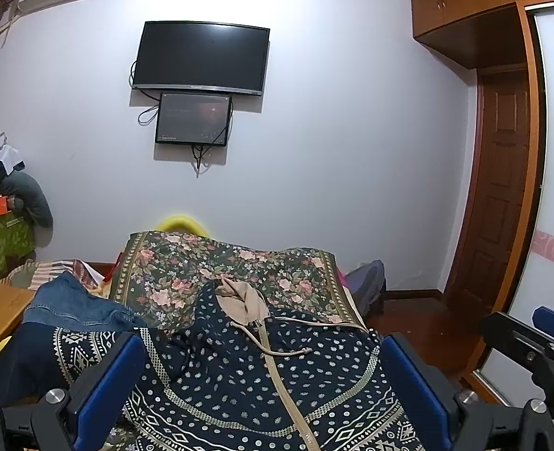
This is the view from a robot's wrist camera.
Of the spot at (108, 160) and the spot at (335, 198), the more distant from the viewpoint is the spot at (335, 198).
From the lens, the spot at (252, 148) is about 5.3 ft away.
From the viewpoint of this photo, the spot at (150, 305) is 2.1 ft away.
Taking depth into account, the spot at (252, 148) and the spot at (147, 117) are 2.1 ft apart.
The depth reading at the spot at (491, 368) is 3.3 ft.
